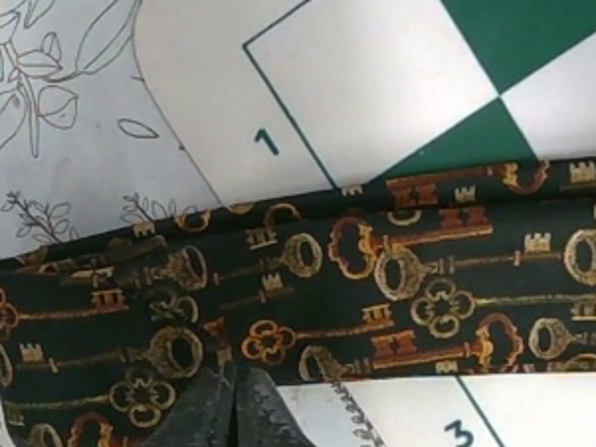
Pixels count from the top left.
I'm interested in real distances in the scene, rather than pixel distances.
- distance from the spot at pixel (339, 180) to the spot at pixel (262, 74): 3cm
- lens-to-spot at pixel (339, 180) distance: 18cm
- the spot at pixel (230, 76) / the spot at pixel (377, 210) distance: 4cm
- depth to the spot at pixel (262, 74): 18cm
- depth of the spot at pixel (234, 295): 17cm
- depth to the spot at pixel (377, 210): 17cm
